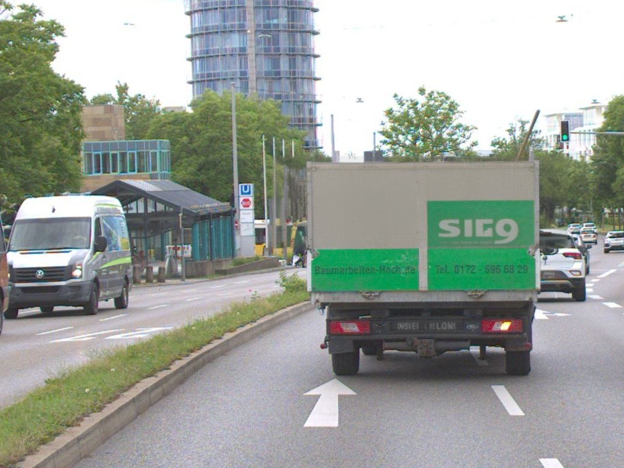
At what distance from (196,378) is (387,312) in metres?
2.03

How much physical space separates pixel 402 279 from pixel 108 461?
19.1 feet

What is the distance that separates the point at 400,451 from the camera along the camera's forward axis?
1372 centimetres

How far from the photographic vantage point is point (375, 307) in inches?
744

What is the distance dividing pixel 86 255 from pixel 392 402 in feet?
86.2

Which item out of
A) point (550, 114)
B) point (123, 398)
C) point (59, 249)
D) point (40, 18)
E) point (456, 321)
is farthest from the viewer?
point (40, 18)

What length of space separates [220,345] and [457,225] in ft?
18.2

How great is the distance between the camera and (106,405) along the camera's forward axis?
15.2 m

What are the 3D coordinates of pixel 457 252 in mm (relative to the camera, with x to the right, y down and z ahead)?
(1327, 170, 18556)

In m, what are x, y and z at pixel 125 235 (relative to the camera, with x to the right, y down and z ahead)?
(-4.01, 0.03, 43.94)

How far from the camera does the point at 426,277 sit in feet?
60.9

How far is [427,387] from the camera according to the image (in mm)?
19241

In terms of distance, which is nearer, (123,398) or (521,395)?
(123,398)

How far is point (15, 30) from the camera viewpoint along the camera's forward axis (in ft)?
247

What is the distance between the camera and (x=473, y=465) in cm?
1285

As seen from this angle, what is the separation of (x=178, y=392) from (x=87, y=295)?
24.9 m

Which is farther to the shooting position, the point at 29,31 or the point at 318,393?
the point at 29,31

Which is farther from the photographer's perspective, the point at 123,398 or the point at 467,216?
the point at 467,216

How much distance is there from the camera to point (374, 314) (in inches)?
782

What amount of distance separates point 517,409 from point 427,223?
2.52m

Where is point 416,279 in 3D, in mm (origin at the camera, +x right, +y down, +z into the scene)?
(954, 414, 18580)

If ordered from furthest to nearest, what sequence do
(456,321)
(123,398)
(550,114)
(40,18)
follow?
(40,18) > (456,321) > (550,114) > (123,398)

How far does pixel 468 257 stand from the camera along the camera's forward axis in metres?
18.5
